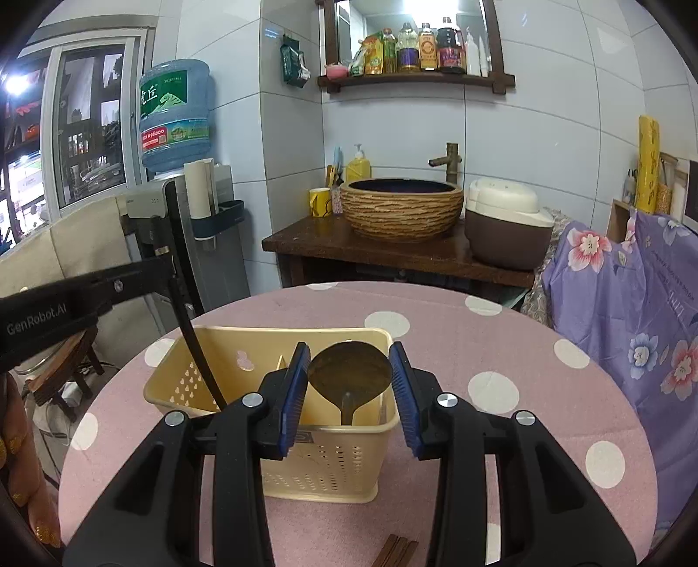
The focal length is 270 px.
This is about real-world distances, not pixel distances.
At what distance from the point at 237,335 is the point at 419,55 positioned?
40.99 inches

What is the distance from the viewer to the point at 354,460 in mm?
124

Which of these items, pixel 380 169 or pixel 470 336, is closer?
pixel 470 336

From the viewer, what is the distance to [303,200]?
100.2 cm

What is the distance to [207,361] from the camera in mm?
178

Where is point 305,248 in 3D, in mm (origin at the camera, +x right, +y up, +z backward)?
(-127, 96, -766)

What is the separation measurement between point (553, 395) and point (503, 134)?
928mm

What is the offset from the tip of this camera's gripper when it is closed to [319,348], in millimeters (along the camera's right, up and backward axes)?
(-20, -7, -39)

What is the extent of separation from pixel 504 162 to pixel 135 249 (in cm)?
145.0

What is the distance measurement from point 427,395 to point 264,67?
955 millimetres

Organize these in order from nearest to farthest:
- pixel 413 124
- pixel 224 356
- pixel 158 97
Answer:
pixel 224 356 → pixel 158 97 → pixel 413 124

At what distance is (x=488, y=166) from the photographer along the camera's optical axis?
2.810ft

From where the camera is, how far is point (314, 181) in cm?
105.1

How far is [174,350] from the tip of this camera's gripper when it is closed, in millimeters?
120

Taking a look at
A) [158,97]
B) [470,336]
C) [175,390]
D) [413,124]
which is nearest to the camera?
[175,390]

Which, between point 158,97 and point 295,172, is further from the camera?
point 295,172

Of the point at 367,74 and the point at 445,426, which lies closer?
the point at 445,426

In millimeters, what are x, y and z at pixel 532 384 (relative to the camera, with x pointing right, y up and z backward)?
(241, -135, -275)

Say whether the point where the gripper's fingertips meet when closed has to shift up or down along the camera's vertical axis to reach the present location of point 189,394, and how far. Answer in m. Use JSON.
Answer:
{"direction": "down", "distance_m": 0.043}

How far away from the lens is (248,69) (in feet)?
2.02

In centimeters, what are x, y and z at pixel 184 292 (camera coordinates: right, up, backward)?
(-55.6, -3.8, -78.0)

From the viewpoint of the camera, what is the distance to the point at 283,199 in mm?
896

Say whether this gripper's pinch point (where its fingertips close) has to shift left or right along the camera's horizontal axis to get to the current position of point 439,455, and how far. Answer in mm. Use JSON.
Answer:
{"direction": "right", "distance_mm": 25}

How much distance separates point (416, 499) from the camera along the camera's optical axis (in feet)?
0.58

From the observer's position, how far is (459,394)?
284mm

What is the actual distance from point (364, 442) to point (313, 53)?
4.133 ft

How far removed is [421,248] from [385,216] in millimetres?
126
